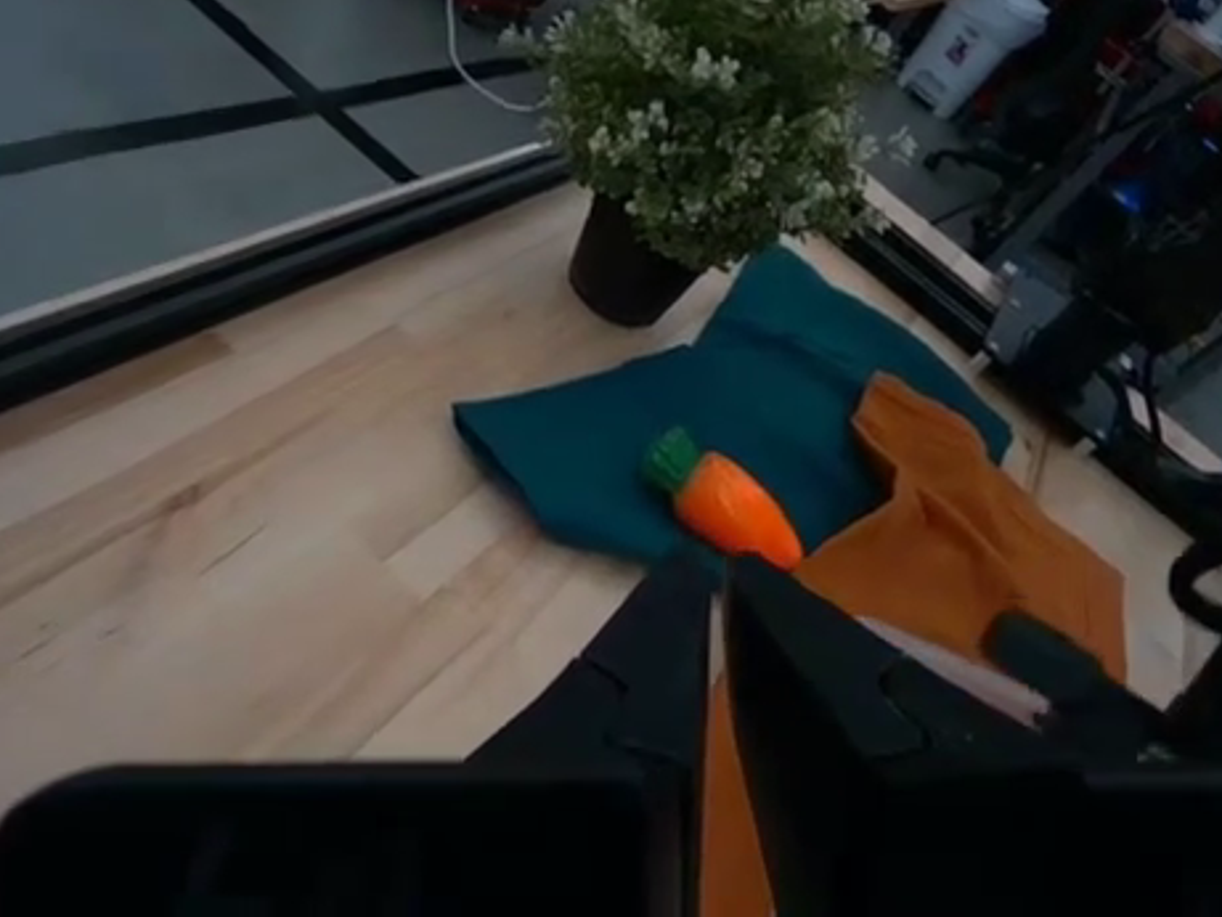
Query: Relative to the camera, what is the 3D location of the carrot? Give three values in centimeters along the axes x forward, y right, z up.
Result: [40.7, 4.3, -2.9]
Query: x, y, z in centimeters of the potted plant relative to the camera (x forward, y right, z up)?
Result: [36.6, 3.4, 16.4]
